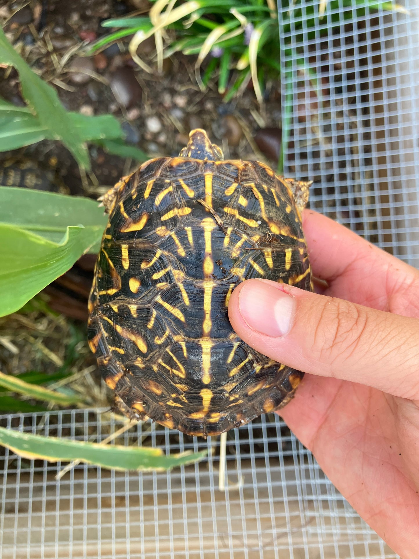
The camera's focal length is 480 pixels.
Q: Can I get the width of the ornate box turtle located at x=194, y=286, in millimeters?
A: ~80mm.
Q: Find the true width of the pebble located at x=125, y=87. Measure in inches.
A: ~0.6in.
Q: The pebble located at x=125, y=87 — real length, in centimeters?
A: ~2.3cm.
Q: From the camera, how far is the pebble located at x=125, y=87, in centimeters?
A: ~28.2cm.
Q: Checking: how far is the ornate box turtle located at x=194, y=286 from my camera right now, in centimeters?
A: ~16.8cm.
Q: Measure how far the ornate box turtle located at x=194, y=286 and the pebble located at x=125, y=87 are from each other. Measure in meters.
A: ~0.168m.
